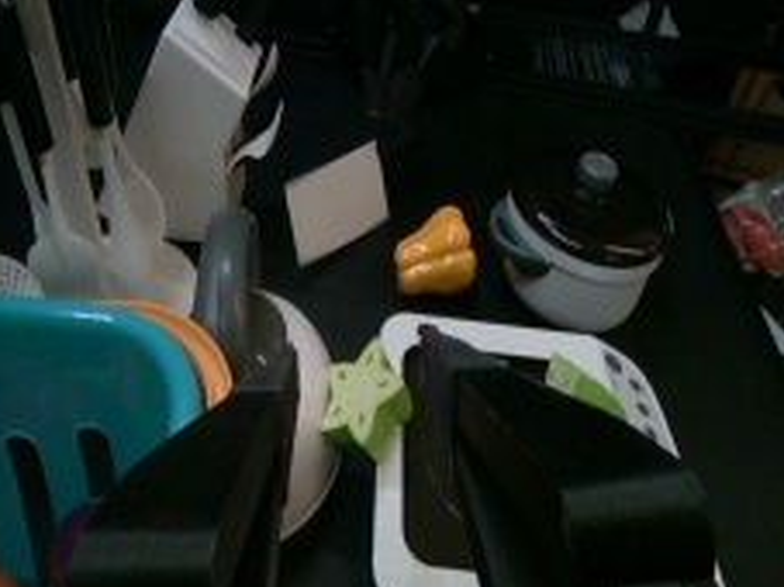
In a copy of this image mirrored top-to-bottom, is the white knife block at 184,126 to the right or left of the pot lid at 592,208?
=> left
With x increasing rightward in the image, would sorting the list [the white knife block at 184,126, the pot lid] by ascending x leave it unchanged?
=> yes
